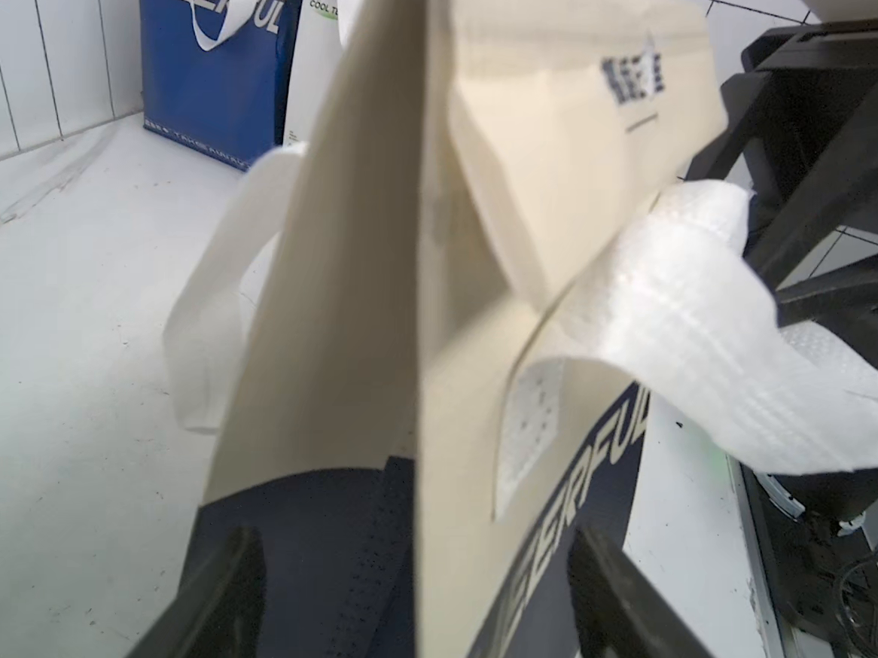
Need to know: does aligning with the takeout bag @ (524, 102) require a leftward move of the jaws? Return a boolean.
False
